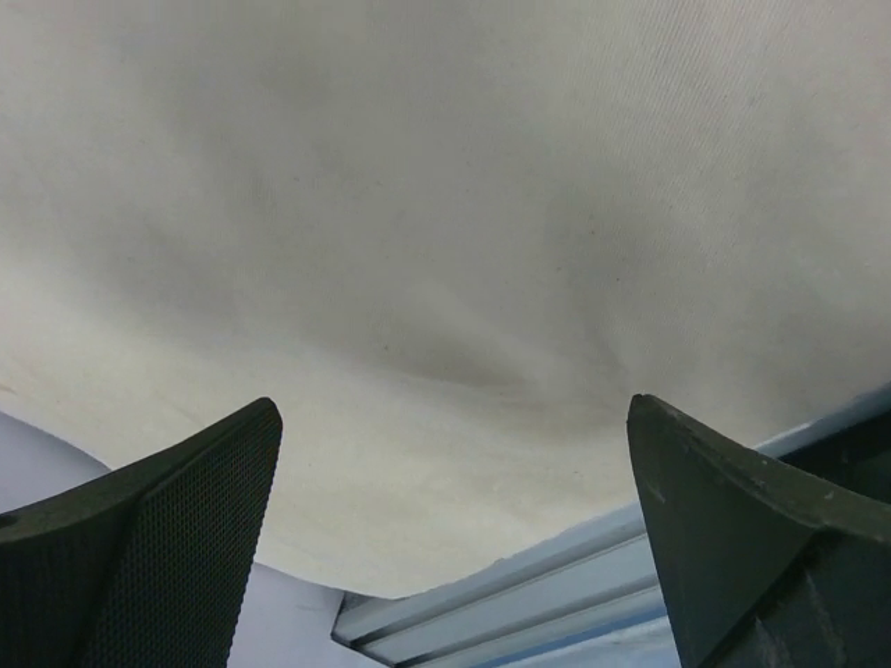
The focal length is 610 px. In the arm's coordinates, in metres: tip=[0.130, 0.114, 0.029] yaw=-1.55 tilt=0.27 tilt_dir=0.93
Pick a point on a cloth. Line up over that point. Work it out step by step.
Cloth: at (442, 219)
Where the gripper would land: (463, 352)
Error right in the picture ≈ -0.006 m
Error up in the picture ≈ 0.040 m
Picture right, in the arm's axes = (cos(yaw), sin(yaw)) = (cos(-1.55), sin(-1.55)) = (0.021, -1.000)
Picture up, in the arm's axes = (-sin(yaw), cos(yaw)) = (1.000, 0.021)
Move = error right × picture right + error up × picture up = -0.006 × (0.021, -1.000) + 0.040 × (1.000, 0.021) = (0.040, 0.007) m
New position = tip + move = (0.130, 0.114) + (0.040, 0.007) = (0.170, 0.121) m
Distance to move = √(0.040² + 0.007²) = 0.041 m
Lined up to begin with (within 0.02 m)? 0.041 ≥ 0.02, so no
